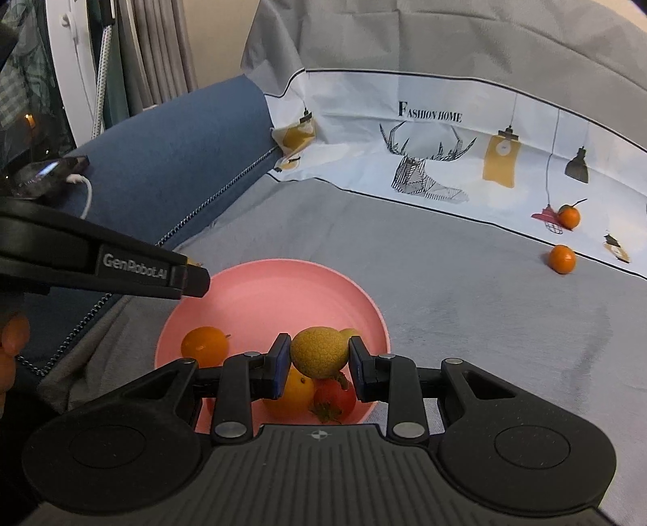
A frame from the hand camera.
1. In terms of distance from the camera, does the grey cover seen at (464,291) exceed the red fruit seen at (333,398)?
(A) Yes
(B) No
(A)
2. What's the z-distance of the spot at (518,92) from the camera?
(A) 8 centimetres
(B) 4 centimetres
(C) 17 centimetres
(D) 36 centimetres
(D)
3. Taking the spot at (463,376) as the reference, how far behind it is the spot at (354,128) in depth?
(A) 131 centimetres
(B) 223 centimetres
(C) 77 centimetres
(D) 45 centimetres
(D)
4. What is the depth value of the spot at (130,325)?
(A) 16 centimetres
(B) 26 centimetres
(C) 43 centimetres
(D) 10 centimetres
(B)
5. Say how far the red fruit seen at (333,398) is from the grey cover seen at (464,291).
(A) 6 centimetres
(B) 19 centimetres
(C) 13 centimetres
(D) 9 centimetres
(B)
6. From this vantage point, how far off is the spot at (304,100)?
(A) 12 centimetres
(B) 47 centimetres
(C) 24 centimetres
(B)
7. distance camera the spot at (246,132)
(A) 44 centimetres
(B) 83 centimetres
(C) 157 centimetres
(A)
